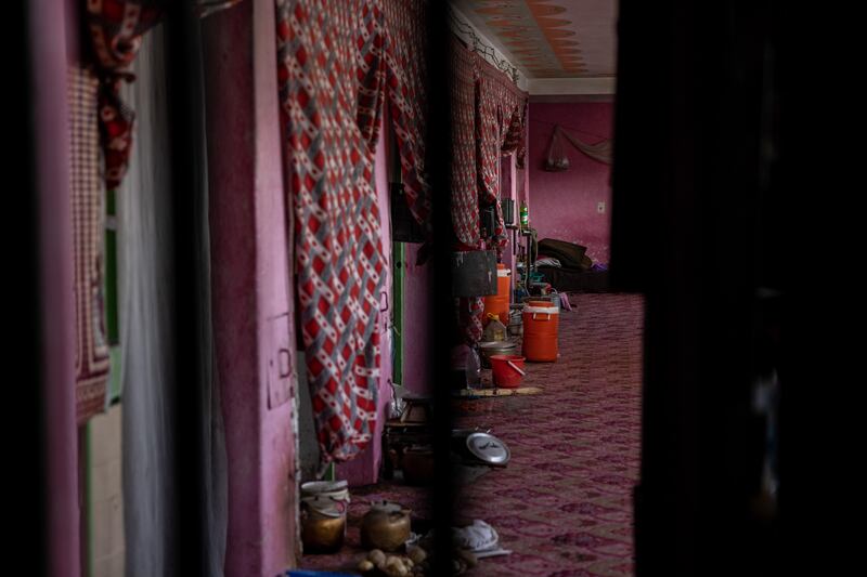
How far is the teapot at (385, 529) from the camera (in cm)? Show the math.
Edge pixels: (360, 526), (411, 527)
True size ≈ 19.9 cm
Size in pixels = √((411 − 360)² + (527 − 526)²) = 51 px
Focal length ≈ 970 px
Distance = focal length × true size / size in pixels = 970 × 19.9 / 51 = 378.5 cm
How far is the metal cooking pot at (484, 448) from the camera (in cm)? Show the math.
Edge pixels: (451, 440), (510, 453)
True size ≈ 30.3 cm
Size in pixels = √((510 − 451)² + (453 − 440)²) = 60 px
Distance = focal length × true size / size in pixels = 970 × 30.3 / 60 = 489.9 cm
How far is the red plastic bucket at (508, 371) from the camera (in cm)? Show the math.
Edge pixels: (491, 372), (525, 372)
True size ≈ 23.9 cm
Size in pixels = 525 − 491 = 34 px
Distance = focal length × true size / size in pixels = 970 × 23.9 / 34 = 681.9 cm
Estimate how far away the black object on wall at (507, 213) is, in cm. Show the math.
Edge pixels: (507, 197), (509, 225)
True size ≈ 29.6 cm
Size in pixels = √((509 − 507)² + (225 − 197)²) = 28 px
Distance = focal length × true size / size in pixels = 970 × 29.6 / 28 = 1025.4 cm
